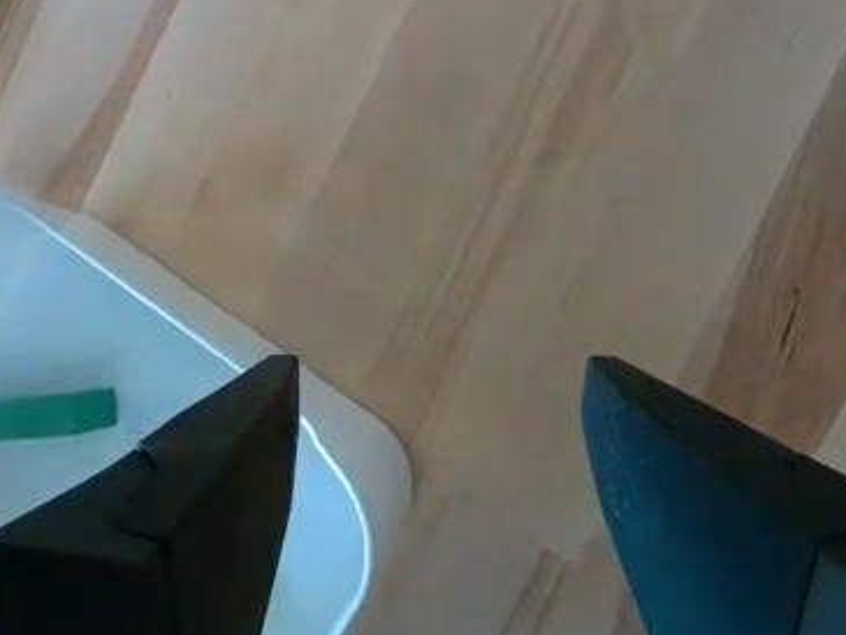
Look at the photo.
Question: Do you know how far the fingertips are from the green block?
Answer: Around 21.7 cm to the green block.

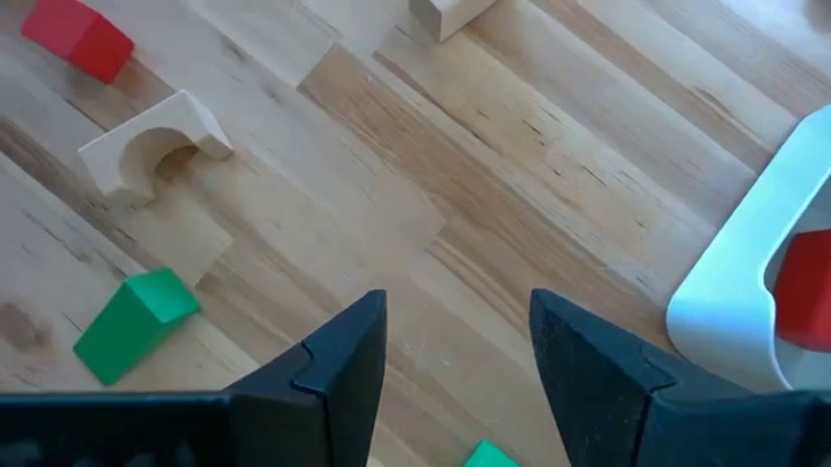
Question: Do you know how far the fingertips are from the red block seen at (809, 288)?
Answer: Around 22.6 cm to the red block seen at (809, 288).

